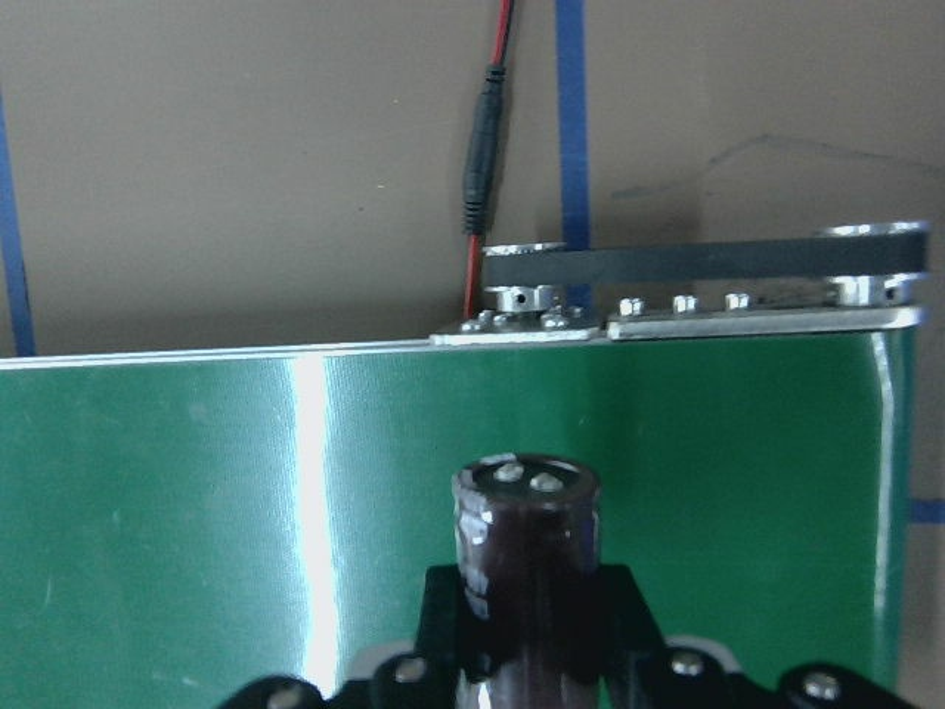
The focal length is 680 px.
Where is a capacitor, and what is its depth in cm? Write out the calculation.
Pixel: (526, 508)
Edge pixels: (464, 581), (592, 581)
Apparent size = 592 − 464 = 128 px
True size ≈ 2.6 cm
Depth = focal length × true size ÷ apparent size = 680 × 2.6 ÷ 128 = 13.8 cm
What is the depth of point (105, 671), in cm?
23.5
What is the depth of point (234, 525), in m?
0.219
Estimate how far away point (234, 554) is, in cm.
22.1
